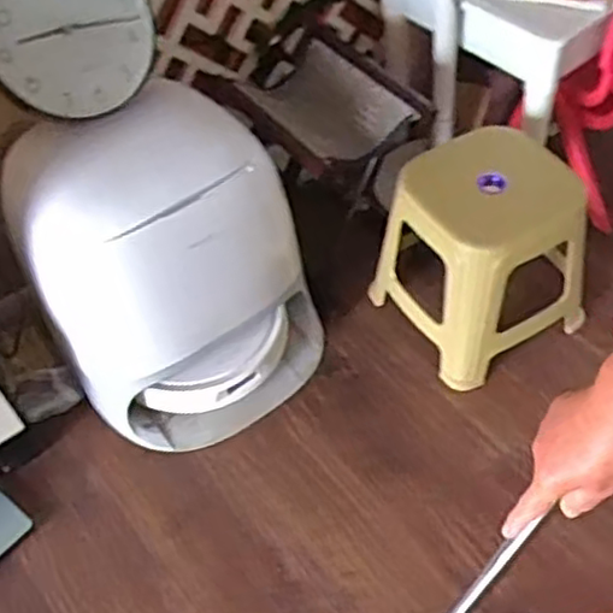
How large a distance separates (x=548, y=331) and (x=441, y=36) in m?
0.505

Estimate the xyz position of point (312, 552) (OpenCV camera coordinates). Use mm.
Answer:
(9, 376, 1174)

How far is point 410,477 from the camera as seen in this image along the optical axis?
1.237 m

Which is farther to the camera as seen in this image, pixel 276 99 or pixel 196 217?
pixel 276 99

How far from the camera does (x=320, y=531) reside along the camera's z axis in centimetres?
119.2

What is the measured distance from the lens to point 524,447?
124.8 cm

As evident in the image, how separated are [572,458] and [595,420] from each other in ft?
0.120

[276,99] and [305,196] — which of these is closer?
[276,99]

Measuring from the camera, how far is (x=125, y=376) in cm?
122.2

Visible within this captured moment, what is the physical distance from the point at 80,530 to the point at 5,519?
11.8 cm

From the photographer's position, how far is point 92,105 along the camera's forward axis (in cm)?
112.4

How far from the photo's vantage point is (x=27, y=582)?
117.2 centimetres

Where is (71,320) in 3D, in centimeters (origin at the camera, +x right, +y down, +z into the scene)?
(-33.6, 2.4, 114.8)

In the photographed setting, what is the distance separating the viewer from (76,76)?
3.632ft

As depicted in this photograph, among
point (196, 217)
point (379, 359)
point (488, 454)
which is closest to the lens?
point (196, 217)

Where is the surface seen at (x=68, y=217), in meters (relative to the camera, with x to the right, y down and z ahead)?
(-0.297, -0.108, 1.014)

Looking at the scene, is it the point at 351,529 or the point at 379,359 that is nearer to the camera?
the point at 351,529

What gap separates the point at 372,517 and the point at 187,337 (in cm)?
39.7

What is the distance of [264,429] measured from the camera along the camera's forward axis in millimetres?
1311

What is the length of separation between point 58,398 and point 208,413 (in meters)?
0.254

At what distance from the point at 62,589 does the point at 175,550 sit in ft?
0.571

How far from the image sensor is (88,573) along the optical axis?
1.171 m

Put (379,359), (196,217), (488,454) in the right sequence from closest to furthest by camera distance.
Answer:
(196,217)
(488,454)
(379,359)
